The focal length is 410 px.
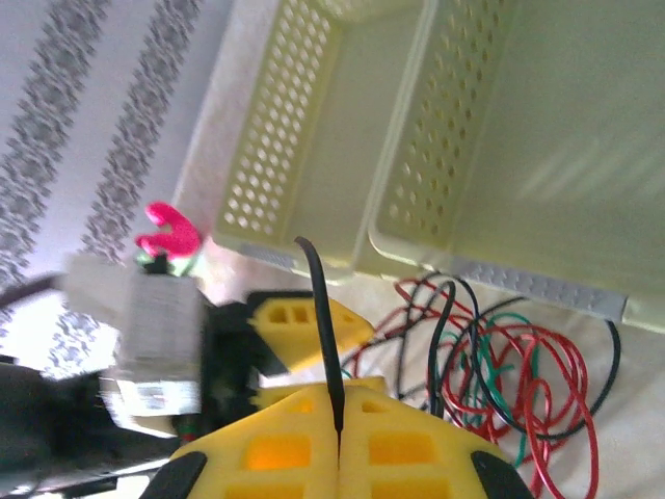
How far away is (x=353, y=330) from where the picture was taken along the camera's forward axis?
0.218 metres

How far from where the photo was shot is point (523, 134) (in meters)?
0.287

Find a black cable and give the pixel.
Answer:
(324,313)

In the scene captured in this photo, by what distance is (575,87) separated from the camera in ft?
0.879

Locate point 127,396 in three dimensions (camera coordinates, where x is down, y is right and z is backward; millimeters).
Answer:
(52, -75, -149)

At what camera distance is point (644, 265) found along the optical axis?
0.222 m

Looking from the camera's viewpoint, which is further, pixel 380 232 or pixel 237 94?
pixel 237 94

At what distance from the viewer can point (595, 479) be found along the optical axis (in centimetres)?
21.7

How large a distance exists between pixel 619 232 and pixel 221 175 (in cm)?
50.8

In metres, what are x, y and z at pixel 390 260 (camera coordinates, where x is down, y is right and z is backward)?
(0.005, 0.044, -0.315)

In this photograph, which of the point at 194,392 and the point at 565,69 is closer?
the point at 194,392

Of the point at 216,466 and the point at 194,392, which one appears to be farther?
the point at 194,392

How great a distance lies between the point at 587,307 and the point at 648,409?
94 mm

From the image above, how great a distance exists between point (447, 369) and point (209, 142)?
0.540m

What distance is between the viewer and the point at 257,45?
61.7 centimetres

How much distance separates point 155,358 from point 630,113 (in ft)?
0.940

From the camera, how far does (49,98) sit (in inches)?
24.60

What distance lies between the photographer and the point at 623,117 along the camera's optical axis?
0.244 m
